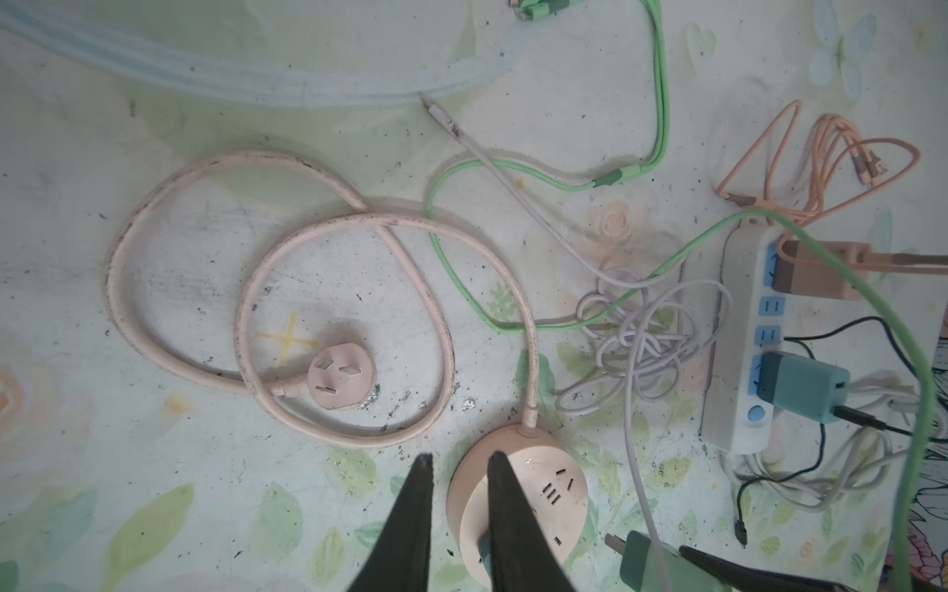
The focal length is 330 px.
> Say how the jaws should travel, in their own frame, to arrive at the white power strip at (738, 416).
right by 24.5 centimeters, down by 13.9 centimeters, forward by 14.7 centimeters
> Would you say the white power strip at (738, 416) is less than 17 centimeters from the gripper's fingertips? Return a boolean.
false
